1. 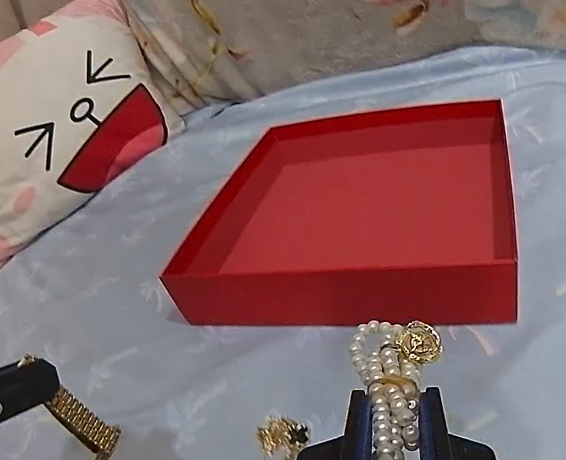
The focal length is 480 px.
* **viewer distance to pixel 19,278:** 56.4 centimetres
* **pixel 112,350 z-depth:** 37.0 centimetres
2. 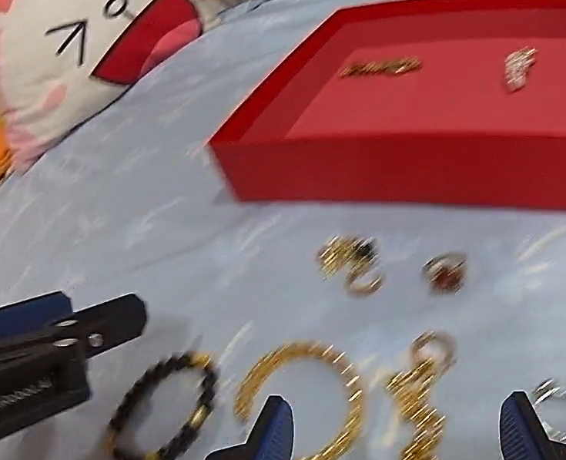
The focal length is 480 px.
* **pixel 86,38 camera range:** 60.0 centimetres
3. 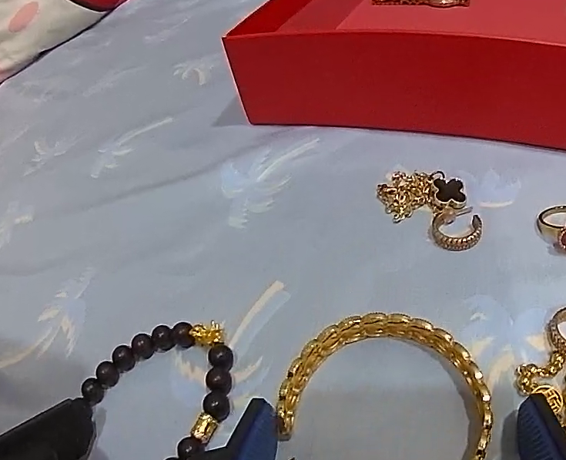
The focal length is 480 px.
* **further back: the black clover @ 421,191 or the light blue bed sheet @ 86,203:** the light blue bed sheet
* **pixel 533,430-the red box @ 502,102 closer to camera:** pixel 533,430
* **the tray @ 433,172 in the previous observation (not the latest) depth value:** 24.0 centimetres
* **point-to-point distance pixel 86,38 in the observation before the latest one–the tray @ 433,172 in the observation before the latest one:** 56.8 centimetres
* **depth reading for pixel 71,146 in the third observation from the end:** 63.3 centimetres
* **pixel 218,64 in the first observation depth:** 71.3 centimetres
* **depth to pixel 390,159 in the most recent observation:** 19.5 centimetres
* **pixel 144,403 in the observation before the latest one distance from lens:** 23.3 centimetres
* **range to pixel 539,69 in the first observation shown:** 47.3 centimetres
